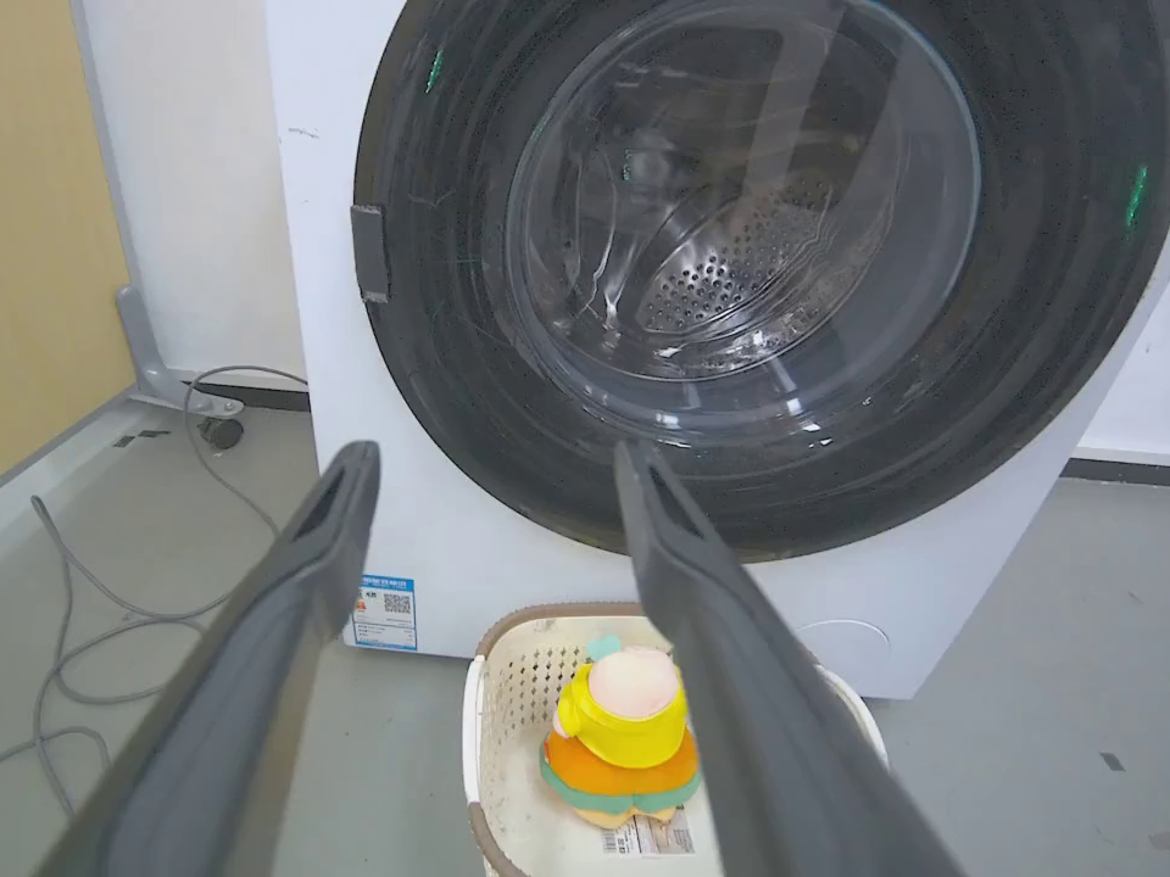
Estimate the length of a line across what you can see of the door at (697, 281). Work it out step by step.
Actual span ≈ 48.5 cm
Opposite edges: (358, 281), (1146, 281)
Span in the image = 1146 − 358 = 788 px
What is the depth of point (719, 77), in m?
0.377
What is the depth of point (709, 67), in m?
0.373
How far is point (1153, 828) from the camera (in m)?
0.522
